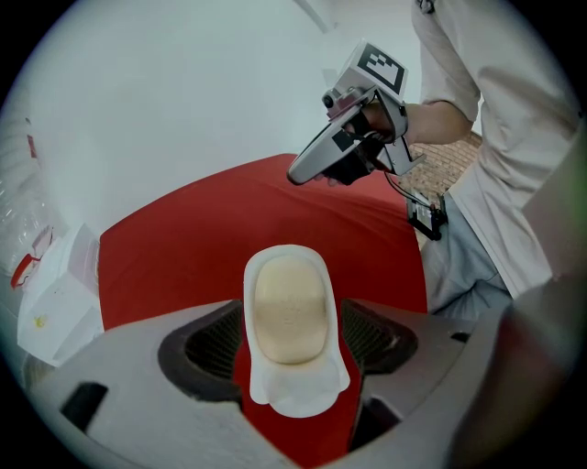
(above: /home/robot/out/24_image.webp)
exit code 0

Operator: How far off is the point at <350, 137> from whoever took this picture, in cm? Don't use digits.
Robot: Twelve centimetres.
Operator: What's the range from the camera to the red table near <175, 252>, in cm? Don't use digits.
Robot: Twenty-two centimetres.
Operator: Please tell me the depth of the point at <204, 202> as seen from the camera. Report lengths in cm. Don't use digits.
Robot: Thirty-six centimetres.
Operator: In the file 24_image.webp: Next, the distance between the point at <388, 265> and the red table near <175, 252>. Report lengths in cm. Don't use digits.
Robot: Thirty-eight centimetres.
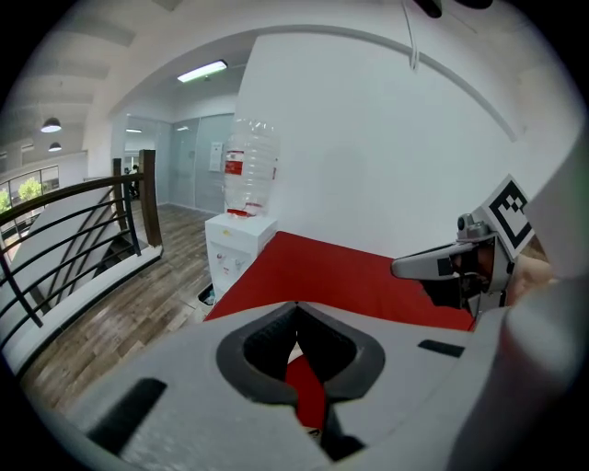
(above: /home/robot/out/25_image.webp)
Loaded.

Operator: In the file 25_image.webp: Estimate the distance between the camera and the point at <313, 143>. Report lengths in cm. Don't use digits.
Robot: Sixty-six centimetres.
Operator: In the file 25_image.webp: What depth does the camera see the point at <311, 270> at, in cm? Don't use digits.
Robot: Fifty-six centimetres.
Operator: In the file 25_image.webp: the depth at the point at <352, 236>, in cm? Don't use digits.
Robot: Eighty centimetres.
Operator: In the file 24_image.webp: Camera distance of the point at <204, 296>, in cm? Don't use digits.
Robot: Sixteen centimetres.
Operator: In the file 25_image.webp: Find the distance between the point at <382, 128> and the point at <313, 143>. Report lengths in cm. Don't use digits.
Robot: Thirty-nine centimetres.
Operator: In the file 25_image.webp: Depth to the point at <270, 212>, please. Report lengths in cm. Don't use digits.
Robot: Eighty-four centimetres.
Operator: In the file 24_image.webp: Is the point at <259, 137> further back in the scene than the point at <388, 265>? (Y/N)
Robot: Y.
